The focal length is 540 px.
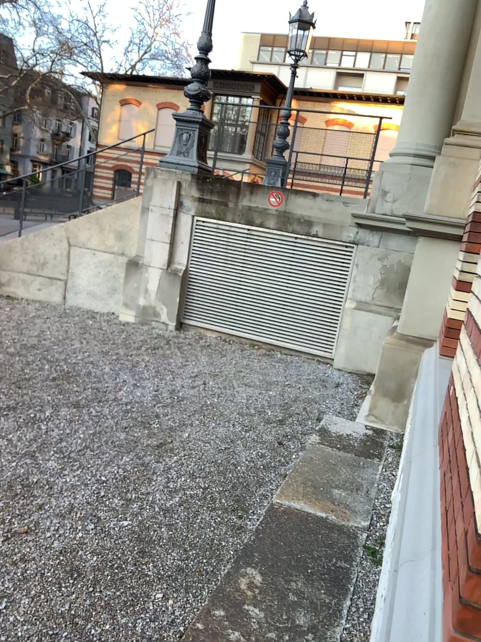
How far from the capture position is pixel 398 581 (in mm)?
1530

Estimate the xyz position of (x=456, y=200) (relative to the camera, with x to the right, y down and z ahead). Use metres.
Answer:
(1.84, -0.96, 4.55)

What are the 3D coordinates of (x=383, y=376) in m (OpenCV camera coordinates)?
(1.32, 0.57, 4.93)

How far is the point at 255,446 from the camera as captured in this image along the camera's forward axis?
4.16m

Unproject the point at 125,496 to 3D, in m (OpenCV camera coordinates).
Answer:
(-0.67, 1.06, 3.13)

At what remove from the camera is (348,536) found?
9.94 feet

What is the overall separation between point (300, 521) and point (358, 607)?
0.69 m

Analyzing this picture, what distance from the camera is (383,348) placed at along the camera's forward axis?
4.93 meters

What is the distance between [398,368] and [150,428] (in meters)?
2.28

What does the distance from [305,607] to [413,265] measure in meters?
3.29

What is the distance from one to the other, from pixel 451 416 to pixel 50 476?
7.61 ft

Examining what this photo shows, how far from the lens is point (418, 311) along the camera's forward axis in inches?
191

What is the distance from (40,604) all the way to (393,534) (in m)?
1.49

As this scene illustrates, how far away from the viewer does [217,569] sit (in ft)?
8.59

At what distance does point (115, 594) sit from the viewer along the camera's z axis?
7.72 feet

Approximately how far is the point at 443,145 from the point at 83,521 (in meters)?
4.08

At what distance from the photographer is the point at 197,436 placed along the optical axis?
4.17 metres

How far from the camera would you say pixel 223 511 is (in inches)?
124
